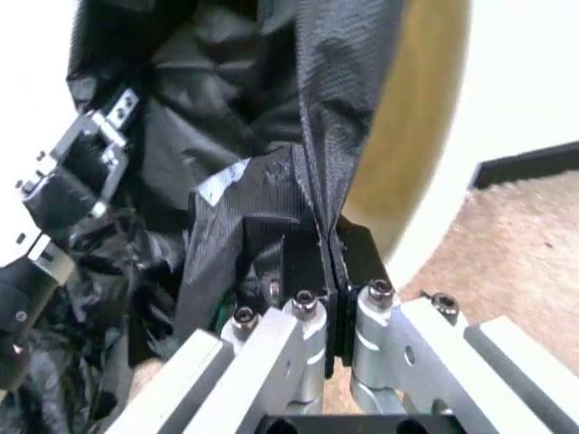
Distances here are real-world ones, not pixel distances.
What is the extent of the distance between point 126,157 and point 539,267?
59.9cm

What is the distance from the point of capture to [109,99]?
0.703 feet

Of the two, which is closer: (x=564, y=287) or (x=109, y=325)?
(x=564, y=287)

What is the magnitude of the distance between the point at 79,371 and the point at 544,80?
3.220 feet

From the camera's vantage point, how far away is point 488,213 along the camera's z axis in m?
0.541

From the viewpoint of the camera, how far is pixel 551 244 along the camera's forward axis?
0.475 meters

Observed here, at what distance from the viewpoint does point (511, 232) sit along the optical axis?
1.671 ft

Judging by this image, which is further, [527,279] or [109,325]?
[109,325]

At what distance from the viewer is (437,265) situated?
21.28 inches

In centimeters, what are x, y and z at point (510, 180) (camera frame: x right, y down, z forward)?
(42.8, -5.6, 54.2)

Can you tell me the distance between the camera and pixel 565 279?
1.465ft

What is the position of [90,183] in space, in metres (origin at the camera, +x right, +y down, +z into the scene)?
(-0.128, -0.018, 0.192)

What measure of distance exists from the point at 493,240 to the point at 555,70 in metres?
0.217

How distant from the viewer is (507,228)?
516 mm

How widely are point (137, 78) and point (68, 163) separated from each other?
0.073 metres

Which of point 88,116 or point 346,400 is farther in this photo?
point 346,400

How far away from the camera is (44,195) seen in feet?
0.601
